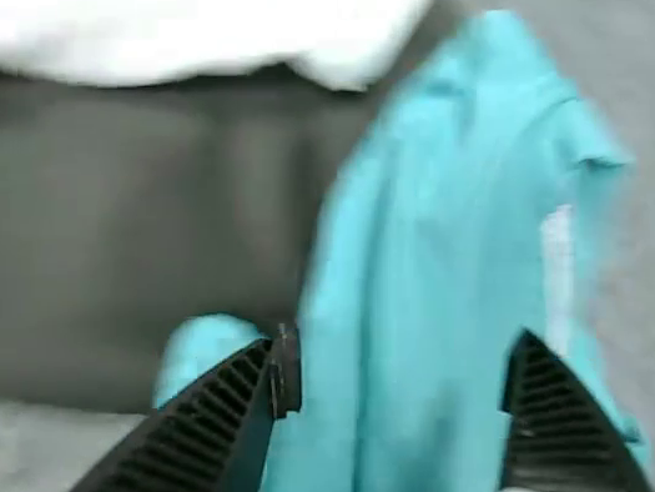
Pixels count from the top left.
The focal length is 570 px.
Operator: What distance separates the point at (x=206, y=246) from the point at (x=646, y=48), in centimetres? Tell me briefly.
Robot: The point at (x=206, y=246) and the point at (x=646, y=48) sit about 18.8cm from each other.
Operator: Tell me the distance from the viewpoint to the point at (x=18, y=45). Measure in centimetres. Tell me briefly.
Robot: The point at (x=18, y=45) appears at a camera distance of 16.2cm.
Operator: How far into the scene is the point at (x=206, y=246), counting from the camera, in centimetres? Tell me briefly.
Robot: Along the camera's viewing axis, the point at (x=206, y=246) is 17.5cm out.
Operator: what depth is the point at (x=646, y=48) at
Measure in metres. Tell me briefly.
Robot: The distance from the camera to the point at (x=646, y=48) is 0.227m.
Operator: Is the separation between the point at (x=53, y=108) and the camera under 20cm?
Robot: yes
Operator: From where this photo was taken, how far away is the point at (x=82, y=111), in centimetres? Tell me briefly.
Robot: The camera is separated from the point at (x=82, y=111) by 17.0cm.
